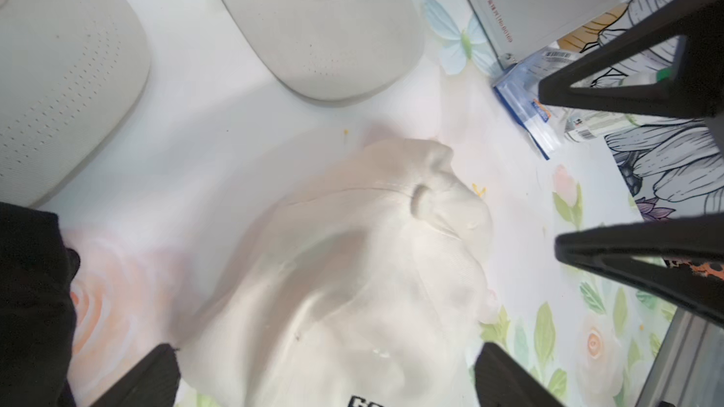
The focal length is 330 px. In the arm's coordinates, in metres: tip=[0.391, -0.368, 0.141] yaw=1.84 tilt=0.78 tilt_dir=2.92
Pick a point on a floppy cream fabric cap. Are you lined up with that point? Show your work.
Floppy cream fabric cap: pixel (326, 348)
Spot straight below the gripper: (275, 321)
Error right in the picture ≈ 0.024 m
Error up in the picture ≈ -0.012 m
Picture right, in the arm's axes = (cos(yaw), sin(yaw)) = (cos(1.84), sin(1.84)) = (-0.266, 0.964)
Picture up, in the arm's axes = (-sin(yaw), cos(yaw)) = (-0.964, -0.266)
Move = error right * picture right + error up * picture up = 0.024 * (-0.266, 0.964) + (-0.012) * (-0.964, -0.266) = (0.005, 0.026) m
Goal = tip + move = (0.391, -0.368) + (0.005, 0.026) = (0.396, -0.342) m
Distance to move = sqrt(0.005^2 + 0.026^2) = 0.026 m
Lined up (within 0.02 m)? 0.026 >= 0.02, so no
